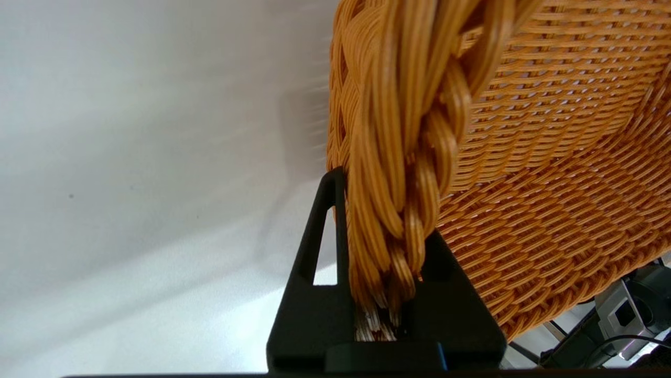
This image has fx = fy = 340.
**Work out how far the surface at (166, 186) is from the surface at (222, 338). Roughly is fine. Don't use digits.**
Five inches

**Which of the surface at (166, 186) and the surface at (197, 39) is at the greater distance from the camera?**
The surface at (166, 186)

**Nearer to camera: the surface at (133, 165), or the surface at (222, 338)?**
The surface at (133, 165)

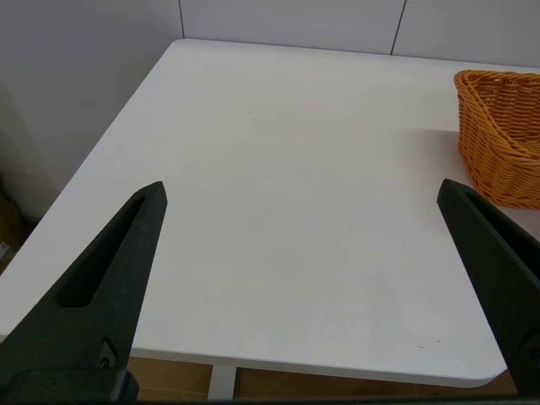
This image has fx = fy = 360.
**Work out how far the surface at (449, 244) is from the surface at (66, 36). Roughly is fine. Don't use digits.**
Thirty inches

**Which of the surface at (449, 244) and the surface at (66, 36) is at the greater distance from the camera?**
The surface at (66, 36)

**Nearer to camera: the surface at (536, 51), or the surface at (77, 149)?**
The surface at (536, 51)

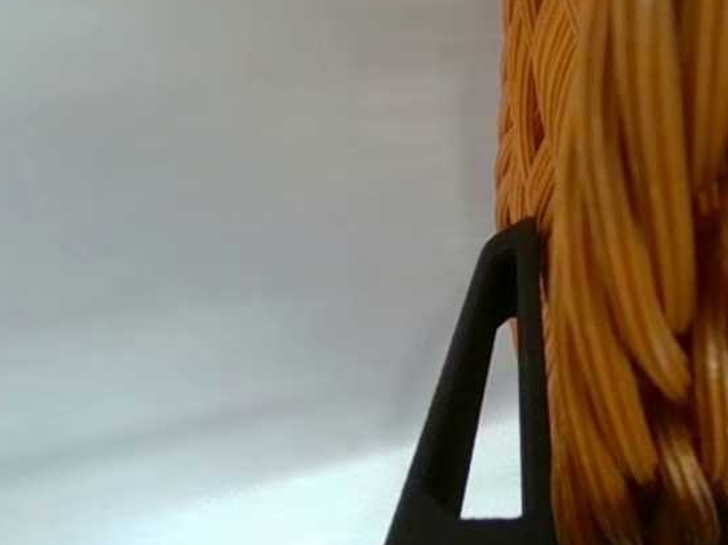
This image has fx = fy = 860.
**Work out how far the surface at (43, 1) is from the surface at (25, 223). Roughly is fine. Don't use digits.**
Two inches

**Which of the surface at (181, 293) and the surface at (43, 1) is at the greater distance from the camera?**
The surface at (181, 293)

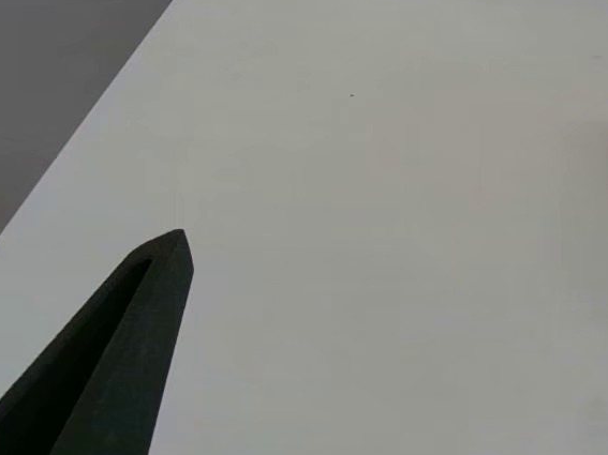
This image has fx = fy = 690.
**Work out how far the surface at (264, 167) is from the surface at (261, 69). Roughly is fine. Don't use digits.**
Five inches

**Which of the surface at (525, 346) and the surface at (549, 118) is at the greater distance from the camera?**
The surface at (549, 118)

